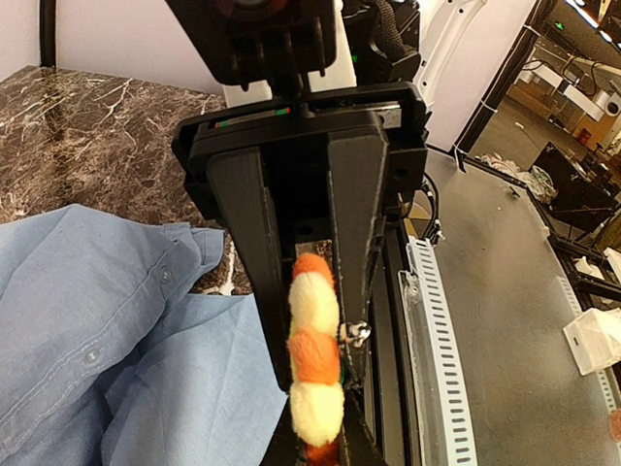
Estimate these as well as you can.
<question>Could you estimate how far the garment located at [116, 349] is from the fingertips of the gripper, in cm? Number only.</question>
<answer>13.7</answer>
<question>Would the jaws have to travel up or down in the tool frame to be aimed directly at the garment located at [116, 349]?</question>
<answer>down</answer>
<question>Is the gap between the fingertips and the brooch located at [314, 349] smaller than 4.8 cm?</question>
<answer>Yes.</answer>
